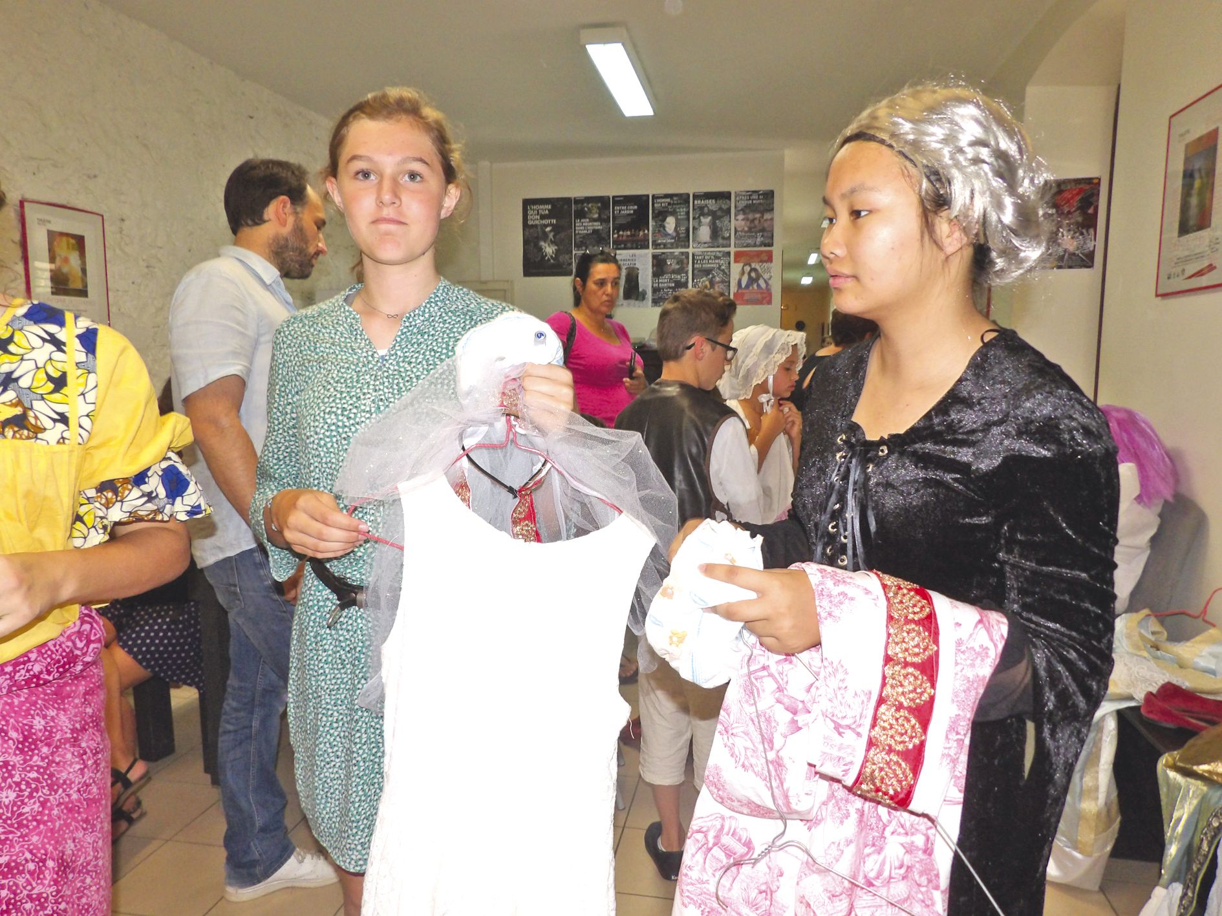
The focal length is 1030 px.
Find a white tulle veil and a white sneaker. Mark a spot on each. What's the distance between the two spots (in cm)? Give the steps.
White tulle veil: at (496, 470), depth: about 158.2 cm
White sneaker: at (289, 877), depth: about 263.0 cm
Offset in the image plane: about 123.2 cm
Depth offset = 263.0 - 158.2 = 104.8 cm
Distance = sqrt(offset in the image plane^2 + depth offset^2) = sqrt(123.2^2 + 104.8^2) = 161.7 cm
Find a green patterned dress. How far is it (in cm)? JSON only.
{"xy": [314, 461], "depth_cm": 159.6}
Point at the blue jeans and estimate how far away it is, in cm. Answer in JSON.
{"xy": [252, 718], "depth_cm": 254.9}
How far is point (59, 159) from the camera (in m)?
3.869
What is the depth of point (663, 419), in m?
2.834
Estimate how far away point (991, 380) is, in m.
1.389
